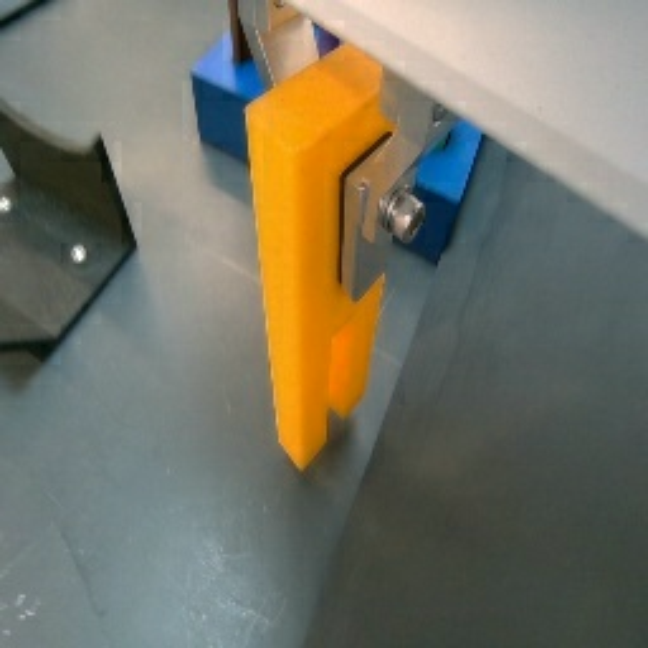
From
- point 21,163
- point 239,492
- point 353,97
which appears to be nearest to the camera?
point 353,97

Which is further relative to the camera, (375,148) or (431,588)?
(431,588)

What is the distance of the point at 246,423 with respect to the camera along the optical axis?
246 mm

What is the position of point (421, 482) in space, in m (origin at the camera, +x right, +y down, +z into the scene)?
(0.052, 0.059, 0.196)

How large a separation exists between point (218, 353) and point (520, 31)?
23.2 centimetres

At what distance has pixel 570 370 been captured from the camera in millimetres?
174

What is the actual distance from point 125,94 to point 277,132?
354 mm

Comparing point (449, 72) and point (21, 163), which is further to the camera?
point (21, 163)

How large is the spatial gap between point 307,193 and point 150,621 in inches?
7.19

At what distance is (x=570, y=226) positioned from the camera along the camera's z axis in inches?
8.84

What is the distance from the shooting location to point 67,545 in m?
0.210

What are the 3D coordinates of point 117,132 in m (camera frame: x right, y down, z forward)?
(-0.183, -0.132, 0.360)

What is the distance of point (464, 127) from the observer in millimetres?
309

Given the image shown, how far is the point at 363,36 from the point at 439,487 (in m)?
0.157

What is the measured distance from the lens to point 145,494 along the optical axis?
8.82 inches

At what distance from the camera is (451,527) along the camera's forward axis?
17.1cm

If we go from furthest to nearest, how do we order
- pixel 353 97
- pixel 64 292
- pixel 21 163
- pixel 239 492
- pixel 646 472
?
pixel 21 163, pixel 64 292, pixel 239 492, pixel 646 472, pixel 353 97

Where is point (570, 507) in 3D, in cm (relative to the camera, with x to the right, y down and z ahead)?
(9.3, 5.0, 14.3)

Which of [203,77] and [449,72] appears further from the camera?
[203,77]

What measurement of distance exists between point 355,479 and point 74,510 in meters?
0.159

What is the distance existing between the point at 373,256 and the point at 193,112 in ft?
0.998

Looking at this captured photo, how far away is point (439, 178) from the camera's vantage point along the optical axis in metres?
0.282

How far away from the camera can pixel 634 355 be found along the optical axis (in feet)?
0.519
